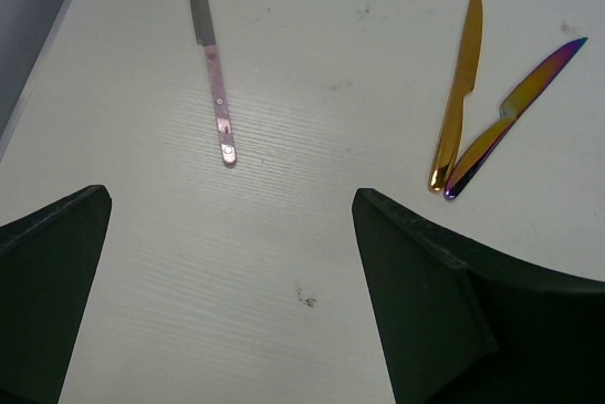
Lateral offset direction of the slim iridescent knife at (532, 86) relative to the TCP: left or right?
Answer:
right
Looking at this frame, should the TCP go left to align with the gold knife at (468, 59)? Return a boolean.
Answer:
false
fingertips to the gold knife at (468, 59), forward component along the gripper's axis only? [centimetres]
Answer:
~23.4 centimetres
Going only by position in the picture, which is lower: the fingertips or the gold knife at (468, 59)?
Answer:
the fingertips
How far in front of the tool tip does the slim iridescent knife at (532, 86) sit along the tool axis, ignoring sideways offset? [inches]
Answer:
~8.1 inches
